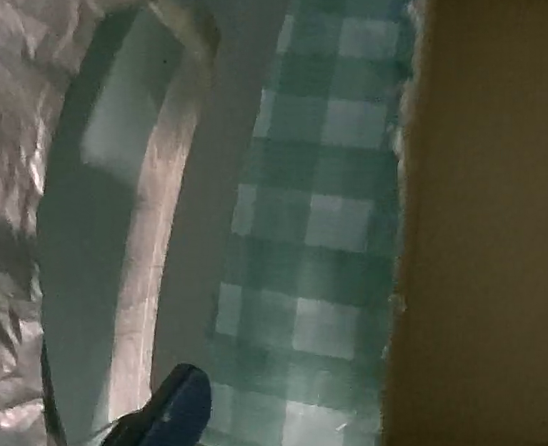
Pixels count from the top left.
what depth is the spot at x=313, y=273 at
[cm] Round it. 25 cm
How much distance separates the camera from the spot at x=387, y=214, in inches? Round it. 9 in
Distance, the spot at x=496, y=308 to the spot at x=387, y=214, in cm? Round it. 8 cm
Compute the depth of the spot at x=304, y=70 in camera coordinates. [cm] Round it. 27 cm
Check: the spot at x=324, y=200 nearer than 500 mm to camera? Yes
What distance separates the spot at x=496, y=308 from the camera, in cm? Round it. 21 cm
